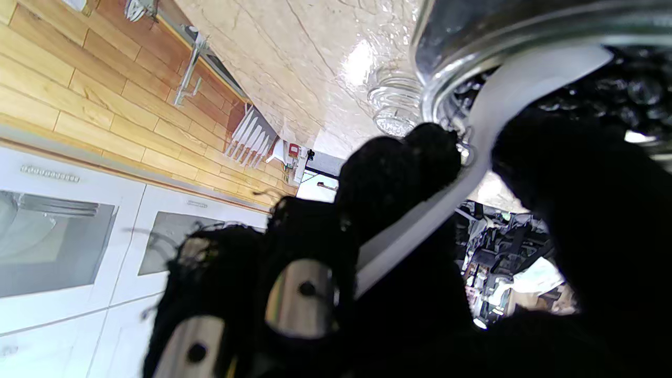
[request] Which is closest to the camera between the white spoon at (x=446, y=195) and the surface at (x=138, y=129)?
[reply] The nearer one is the white spoon at (x=446, y=195).
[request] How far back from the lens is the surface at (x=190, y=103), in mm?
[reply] 551 millimetres from the camera.
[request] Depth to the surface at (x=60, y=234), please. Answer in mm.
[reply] The depth is 373 millimetres.
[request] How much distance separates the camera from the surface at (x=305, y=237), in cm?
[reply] Approximately 6.4 centimetres.
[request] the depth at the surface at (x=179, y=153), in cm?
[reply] I'd estimate 55.2 centimetres.
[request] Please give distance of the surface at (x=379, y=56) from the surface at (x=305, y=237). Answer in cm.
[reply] They're about 26.3 centimetres apart.
